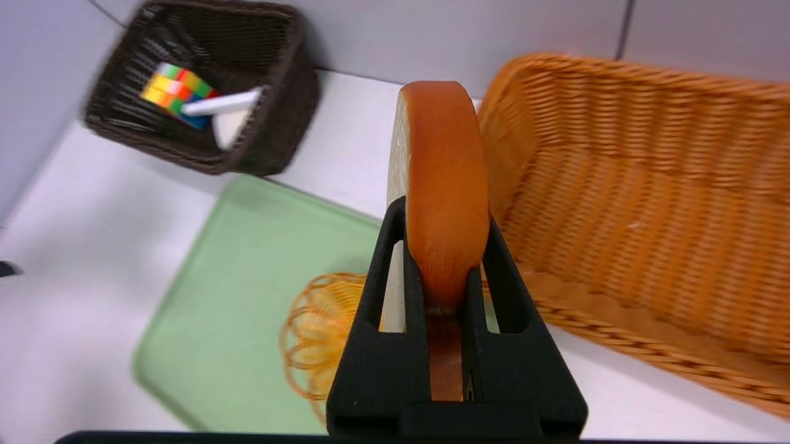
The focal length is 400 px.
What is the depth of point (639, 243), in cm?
32.4
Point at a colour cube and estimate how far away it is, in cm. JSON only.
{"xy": [176, 88], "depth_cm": 49.6}
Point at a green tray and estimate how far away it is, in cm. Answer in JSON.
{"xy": [278, 238], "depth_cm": 45.5}
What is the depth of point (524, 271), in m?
0.34
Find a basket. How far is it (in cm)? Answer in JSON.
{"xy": [637, 155], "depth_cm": 33.8}
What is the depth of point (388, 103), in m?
0.48
